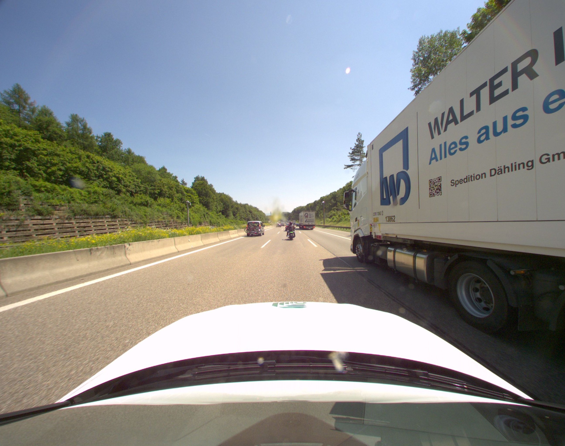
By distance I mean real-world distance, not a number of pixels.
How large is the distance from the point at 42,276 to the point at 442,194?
9.15 metres

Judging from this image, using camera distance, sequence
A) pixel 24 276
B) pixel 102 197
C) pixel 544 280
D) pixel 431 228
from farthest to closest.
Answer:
pixel 102 197 > pixel 24 276 > pixel 431 228 > pixel 544 280

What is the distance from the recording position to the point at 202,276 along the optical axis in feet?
20.5

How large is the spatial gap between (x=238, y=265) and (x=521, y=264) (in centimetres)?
708

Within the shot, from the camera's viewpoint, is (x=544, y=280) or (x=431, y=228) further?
(x=431, y=228)

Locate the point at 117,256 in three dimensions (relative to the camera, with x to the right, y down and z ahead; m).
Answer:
(-6.21, 1.26, 7.76)

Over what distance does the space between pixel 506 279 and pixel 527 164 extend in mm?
1322

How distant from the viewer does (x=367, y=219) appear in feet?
23.0

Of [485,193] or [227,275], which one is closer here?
[485,193]

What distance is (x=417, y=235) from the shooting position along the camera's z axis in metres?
4.25

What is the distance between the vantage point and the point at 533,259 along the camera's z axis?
2594 mm

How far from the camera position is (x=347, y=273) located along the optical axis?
20.7 ft

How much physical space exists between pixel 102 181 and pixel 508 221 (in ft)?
174

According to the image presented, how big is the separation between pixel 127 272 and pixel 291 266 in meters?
5.39

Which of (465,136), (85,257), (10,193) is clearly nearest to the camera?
(465,136)

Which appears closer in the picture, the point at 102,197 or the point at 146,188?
the point at 102,197

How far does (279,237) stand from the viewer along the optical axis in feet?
72.3

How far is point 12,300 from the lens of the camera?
173 inches

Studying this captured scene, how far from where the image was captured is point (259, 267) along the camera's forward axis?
7.35 meters

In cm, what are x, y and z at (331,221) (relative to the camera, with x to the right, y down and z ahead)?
(1575, -25, 7490)

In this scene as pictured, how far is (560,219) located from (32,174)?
4700 cm

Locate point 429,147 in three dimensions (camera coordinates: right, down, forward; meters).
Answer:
(2.58, -1.32, 3.81)

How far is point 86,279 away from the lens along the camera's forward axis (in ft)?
20.2
